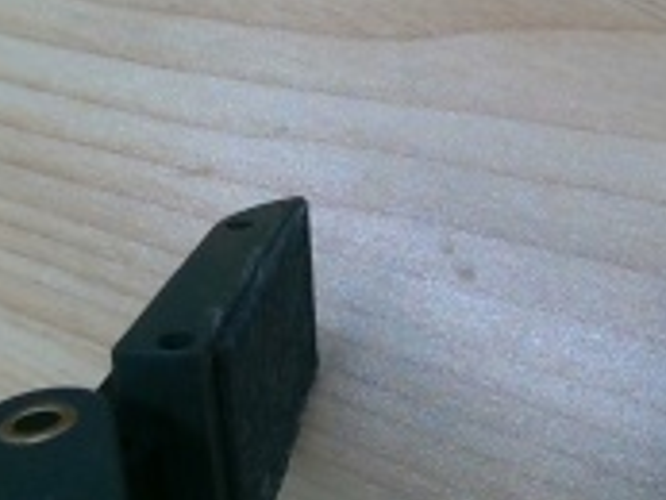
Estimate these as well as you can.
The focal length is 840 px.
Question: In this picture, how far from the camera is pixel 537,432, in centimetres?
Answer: 10.6

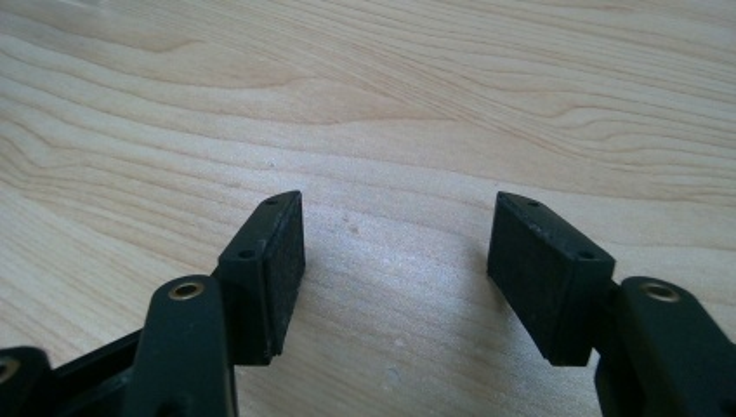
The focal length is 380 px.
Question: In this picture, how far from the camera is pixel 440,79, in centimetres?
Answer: 14.8

